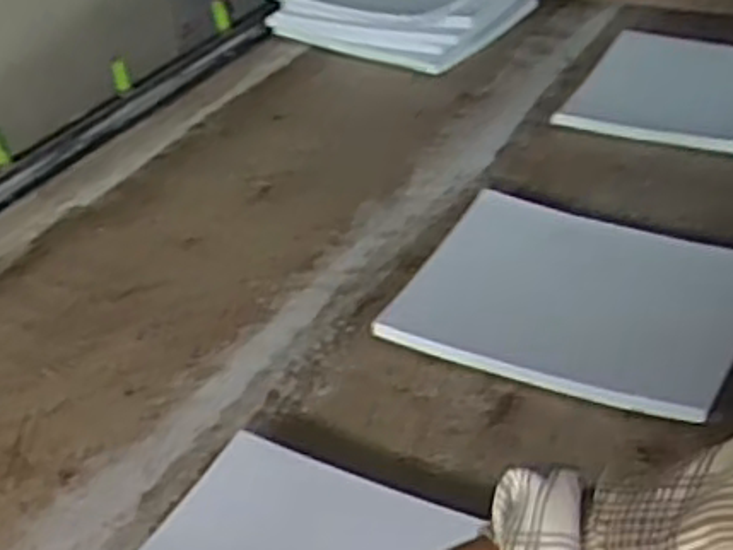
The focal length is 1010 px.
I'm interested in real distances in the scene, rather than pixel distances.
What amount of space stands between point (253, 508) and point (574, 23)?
92.6cm

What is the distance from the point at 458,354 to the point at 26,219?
502 millimetres

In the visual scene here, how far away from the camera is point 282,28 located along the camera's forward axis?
1385 millimetres

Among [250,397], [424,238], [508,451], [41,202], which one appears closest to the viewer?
[508,451]

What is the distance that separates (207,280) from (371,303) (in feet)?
0.55

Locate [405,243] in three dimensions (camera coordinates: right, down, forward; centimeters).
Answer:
(3.7, -3.0, 94.6)

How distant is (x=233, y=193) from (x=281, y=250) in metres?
0.14

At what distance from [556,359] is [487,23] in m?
0.69

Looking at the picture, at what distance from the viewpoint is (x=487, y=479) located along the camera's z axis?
0.68 meters

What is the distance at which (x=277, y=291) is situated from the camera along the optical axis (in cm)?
89.9

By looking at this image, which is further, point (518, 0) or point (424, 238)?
point (518, 0)

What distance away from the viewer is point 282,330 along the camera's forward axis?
846mm

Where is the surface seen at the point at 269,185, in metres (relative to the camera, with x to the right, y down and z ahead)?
(-0.102, -0.094, 1.060)

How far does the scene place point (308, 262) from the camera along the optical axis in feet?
3.07

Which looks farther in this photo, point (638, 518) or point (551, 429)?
point (551, 429)

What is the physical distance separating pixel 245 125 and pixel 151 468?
1.798ft

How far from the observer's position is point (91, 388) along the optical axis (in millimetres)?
813

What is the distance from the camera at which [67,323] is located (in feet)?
2.89

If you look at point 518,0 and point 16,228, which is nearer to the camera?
point 16,228

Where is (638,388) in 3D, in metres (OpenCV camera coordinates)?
(0.194, 0.081, 0.722)

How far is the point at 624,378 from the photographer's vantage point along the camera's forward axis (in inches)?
28.73

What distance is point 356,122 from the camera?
1.21 metres

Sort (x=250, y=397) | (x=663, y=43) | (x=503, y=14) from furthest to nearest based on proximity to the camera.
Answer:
(x=503, y=14)
(x=663, y=43)
(x=250, y=397)
